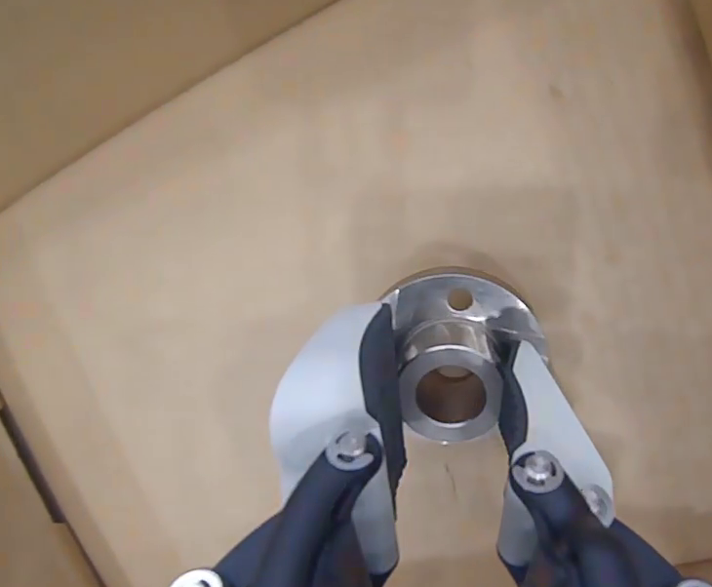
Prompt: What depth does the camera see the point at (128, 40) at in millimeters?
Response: 151 millimeters.

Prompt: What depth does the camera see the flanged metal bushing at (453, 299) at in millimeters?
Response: 131 millimeters.

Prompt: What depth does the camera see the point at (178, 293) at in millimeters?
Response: 184 millimeters.

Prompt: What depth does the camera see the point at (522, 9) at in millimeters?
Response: 129 millimeters.

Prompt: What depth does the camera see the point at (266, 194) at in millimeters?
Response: 167 millimeters.

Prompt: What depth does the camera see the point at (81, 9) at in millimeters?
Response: 139 millimeters.

